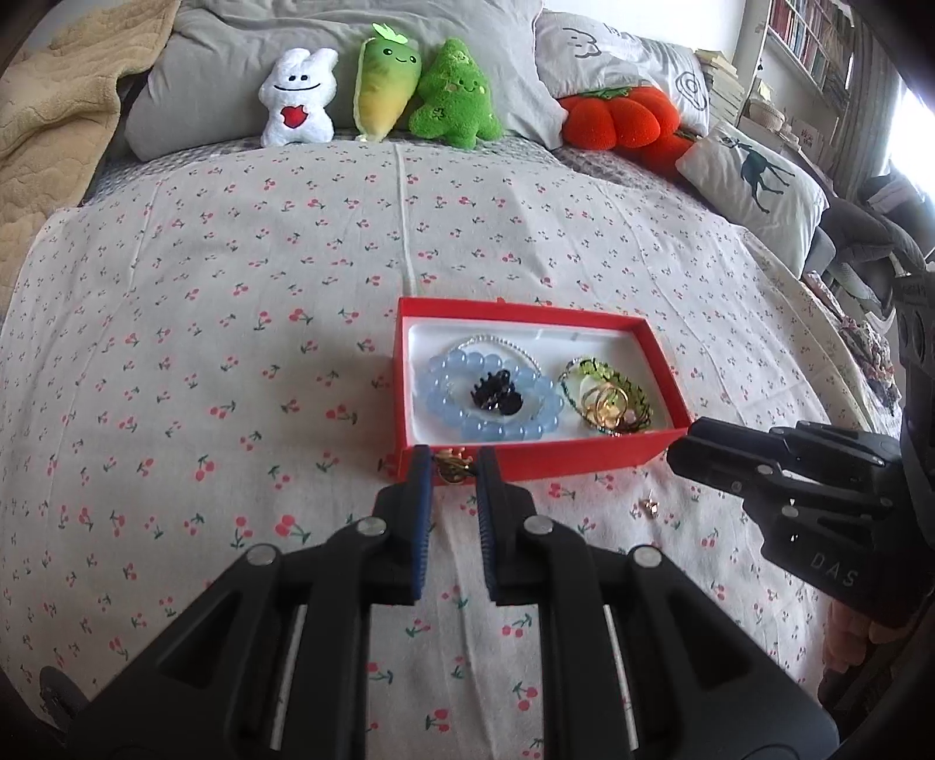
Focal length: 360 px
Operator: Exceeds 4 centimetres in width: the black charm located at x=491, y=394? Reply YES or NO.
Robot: NO
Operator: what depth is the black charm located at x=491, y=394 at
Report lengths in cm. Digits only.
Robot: 18.3
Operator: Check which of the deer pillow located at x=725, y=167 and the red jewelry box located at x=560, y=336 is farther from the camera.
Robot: deer pillow
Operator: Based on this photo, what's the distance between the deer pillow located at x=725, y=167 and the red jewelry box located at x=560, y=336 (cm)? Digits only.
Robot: 77.7
